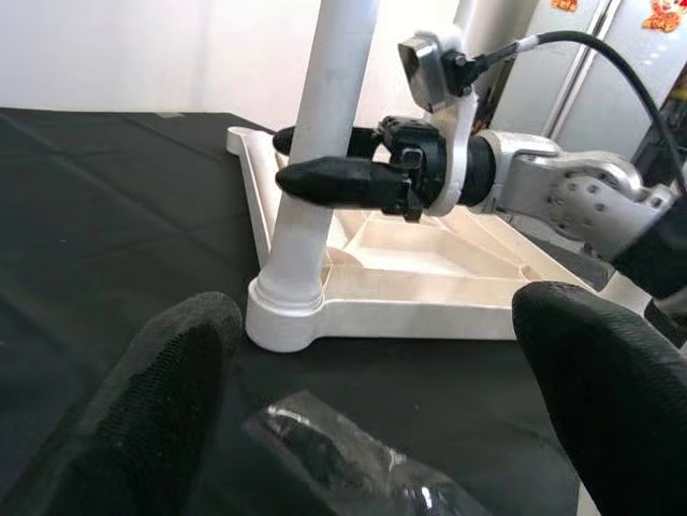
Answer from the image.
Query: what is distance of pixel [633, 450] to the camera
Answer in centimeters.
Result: 6.5
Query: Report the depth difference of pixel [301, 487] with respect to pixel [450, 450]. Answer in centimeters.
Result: -4.9
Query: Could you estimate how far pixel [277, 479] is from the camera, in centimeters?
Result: 22.6
